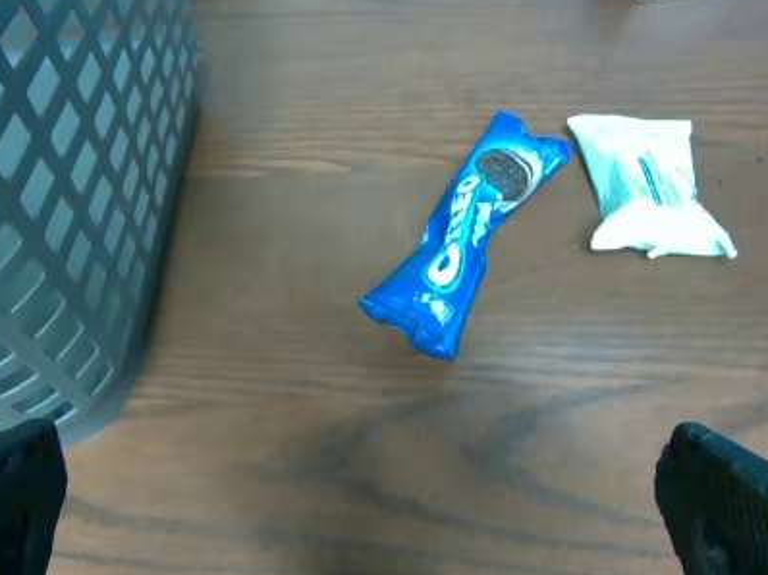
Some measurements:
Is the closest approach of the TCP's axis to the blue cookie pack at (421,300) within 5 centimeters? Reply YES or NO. NO.
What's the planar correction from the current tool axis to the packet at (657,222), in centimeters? Right: 18.5 centimeters and down: 9.1 centimeters.
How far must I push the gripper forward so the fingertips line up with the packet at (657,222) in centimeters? 27.8 centimeters.
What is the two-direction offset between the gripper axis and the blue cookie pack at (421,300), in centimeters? Right: 3.8 centimeters and down: 12.0 centimeters.
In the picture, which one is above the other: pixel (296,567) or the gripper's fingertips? The gripper's fingertips.
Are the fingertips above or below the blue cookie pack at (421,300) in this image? Below.
